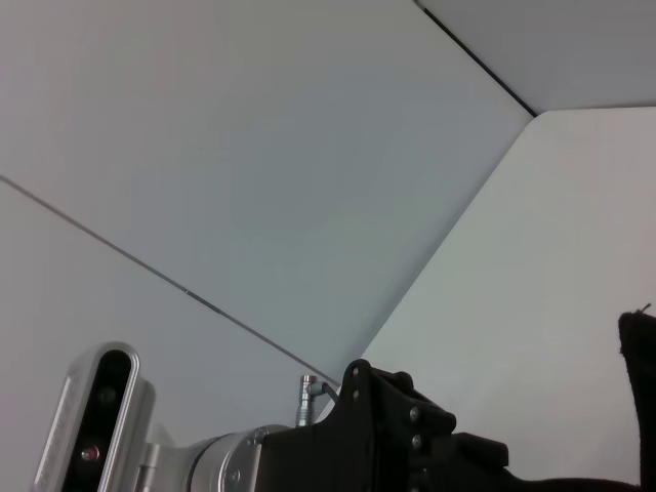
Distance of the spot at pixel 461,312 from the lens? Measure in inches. The depth is 25.3 inches.
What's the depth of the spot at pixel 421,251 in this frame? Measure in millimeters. Estimated at 755 millimeters.
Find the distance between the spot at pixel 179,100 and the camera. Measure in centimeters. Estimated at 62.9 centimeters.
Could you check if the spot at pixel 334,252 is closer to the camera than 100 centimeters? Yes
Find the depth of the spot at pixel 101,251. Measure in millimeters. The spot at pixel 101,251 sits about 635 millimeters away.
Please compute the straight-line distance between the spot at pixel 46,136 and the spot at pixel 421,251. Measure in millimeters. Just about 427 millimeters.
